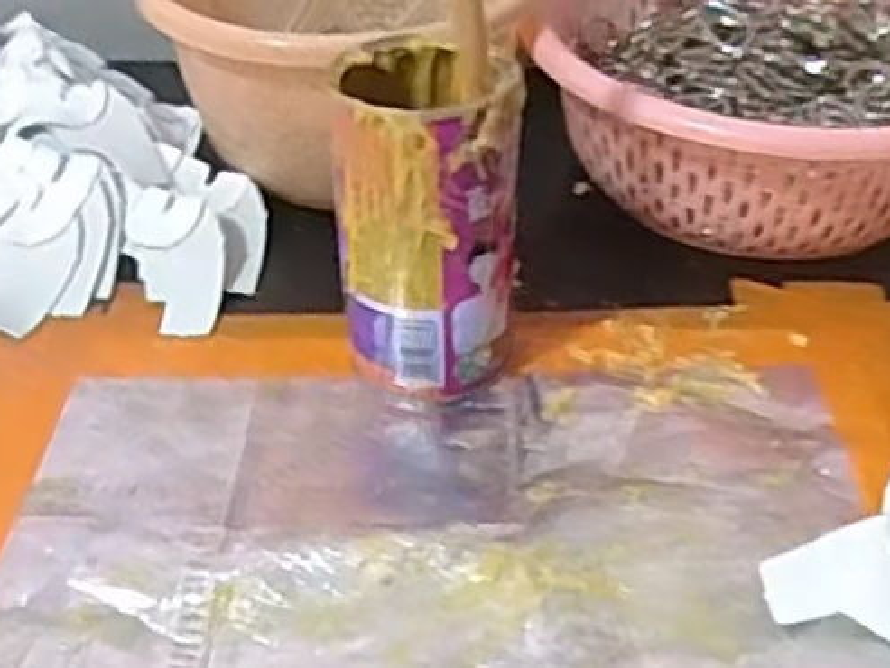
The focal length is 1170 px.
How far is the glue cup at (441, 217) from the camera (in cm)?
43.2
